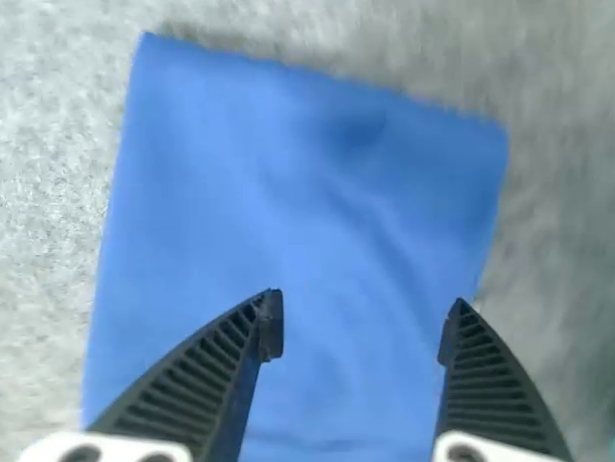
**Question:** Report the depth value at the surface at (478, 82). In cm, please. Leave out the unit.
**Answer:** 17.2

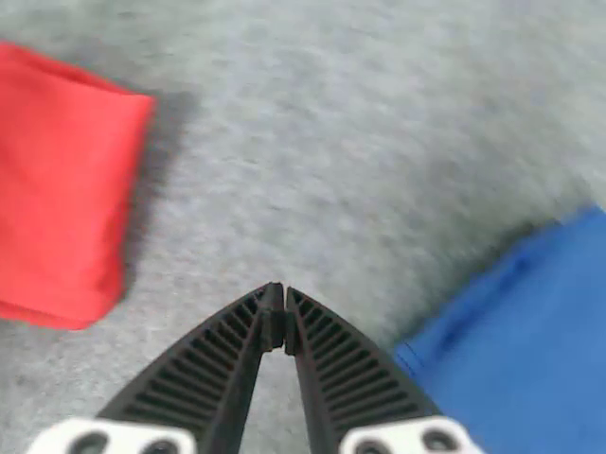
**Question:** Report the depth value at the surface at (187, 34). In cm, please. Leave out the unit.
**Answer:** 26.6

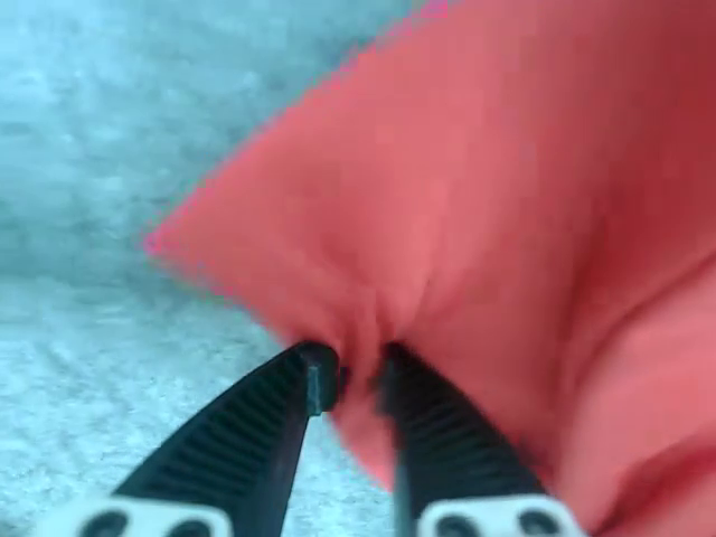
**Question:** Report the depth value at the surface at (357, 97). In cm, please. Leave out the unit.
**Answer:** 8.4

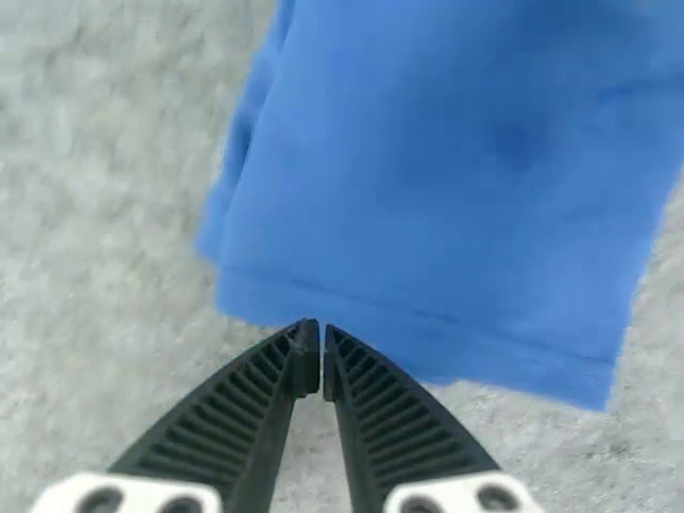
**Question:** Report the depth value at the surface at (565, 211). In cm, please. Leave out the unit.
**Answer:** 17.3

